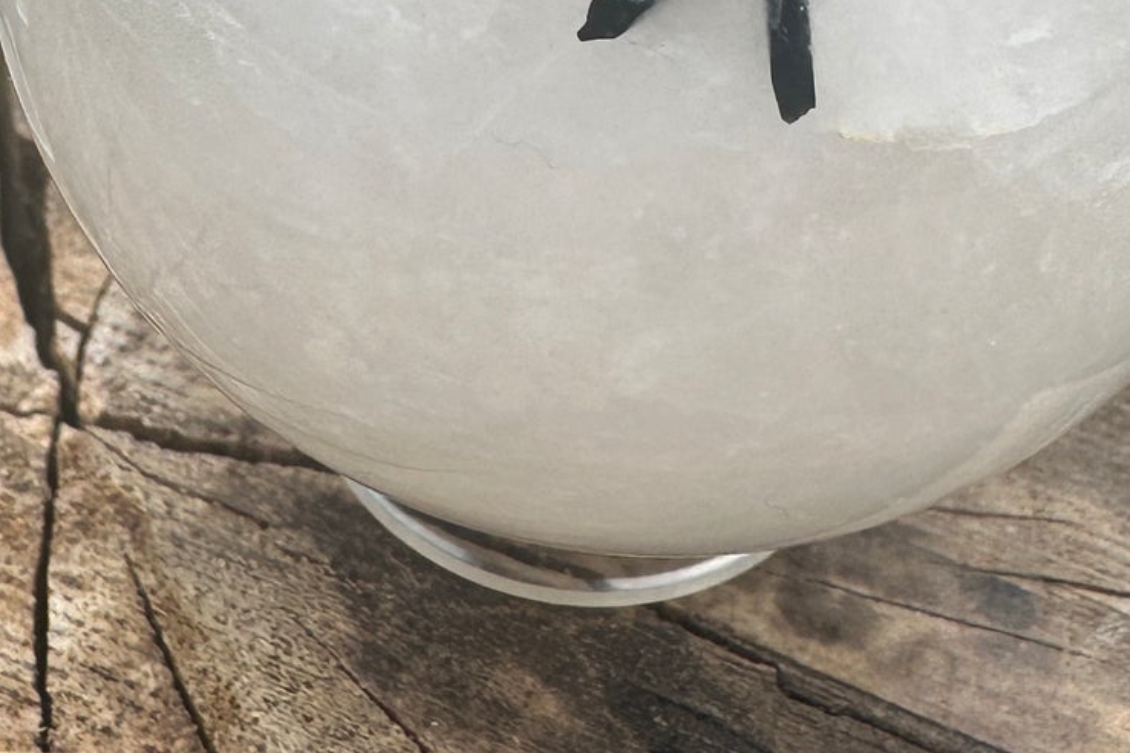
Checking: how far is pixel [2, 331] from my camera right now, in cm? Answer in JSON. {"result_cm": 22.0}
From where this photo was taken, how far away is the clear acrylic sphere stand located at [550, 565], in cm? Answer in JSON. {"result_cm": 21.4}
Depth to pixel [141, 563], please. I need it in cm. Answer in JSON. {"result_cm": 21.0}
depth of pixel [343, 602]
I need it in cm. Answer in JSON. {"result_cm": 21.0}
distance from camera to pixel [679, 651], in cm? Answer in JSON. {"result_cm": 21.1}
